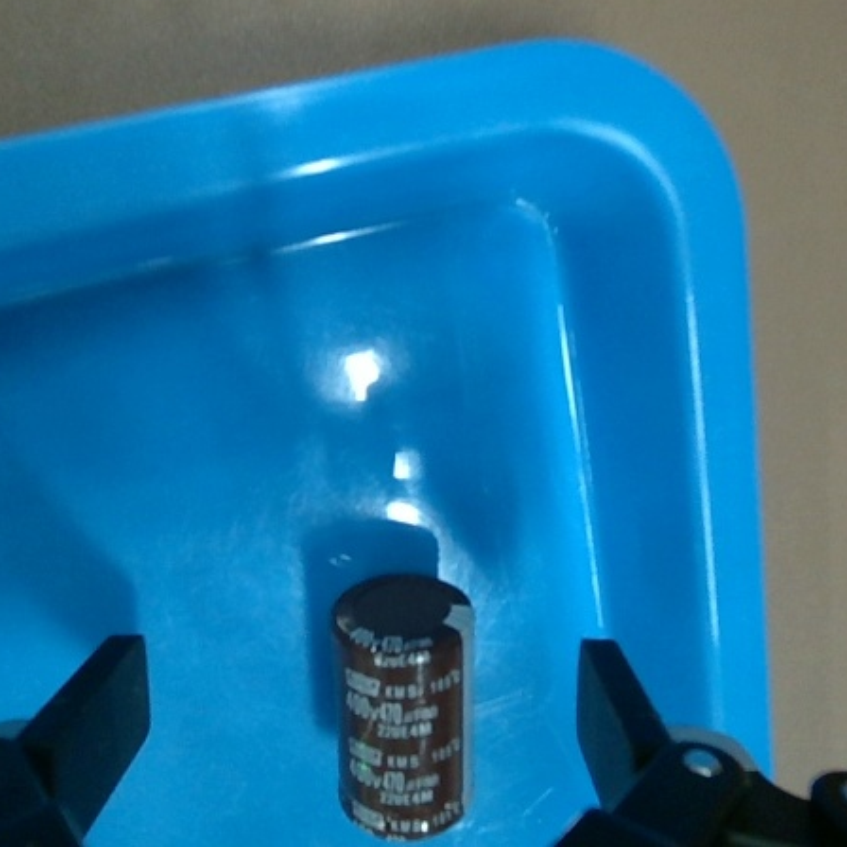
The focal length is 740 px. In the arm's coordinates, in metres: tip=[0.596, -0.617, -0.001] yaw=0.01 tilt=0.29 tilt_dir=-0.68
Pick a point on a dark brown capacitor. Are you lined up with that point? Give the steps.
Dark brown capacitor: pixel (407, 715)
Spot straight below the gripper: (362, 678)
Offset right in the picture ≈ 0.005 m
Offset up in the picture ≈ 0.007 m (as if seen from straight overhead; perspective puts the point's pixel below the landing spot)
Picture right, in the arm's axes = (cos(yaw), sin(yaw)) = (cos(0.01), sin(0.01)) = (1.000, 0.010)
Picture up, in the arm's axes = (-sin(yaw), cos(yaw)) = (-0.010, 1.000)
Move = offset right × picture right + offset up × picture up = 0.005 × (1.000, 0.010) + 0.007 × (-0.010, 1.000) = (0.005, 0.007) m
Goal = tip + move = (0.596, -0.617) + (0.005, 0.007) = (0.601, -0.610) m
Length of the move = √(0.005² + 0.007²) = 0.009 m
Lined up (within 0.02 m)? 0.009 < 0.02, so yes
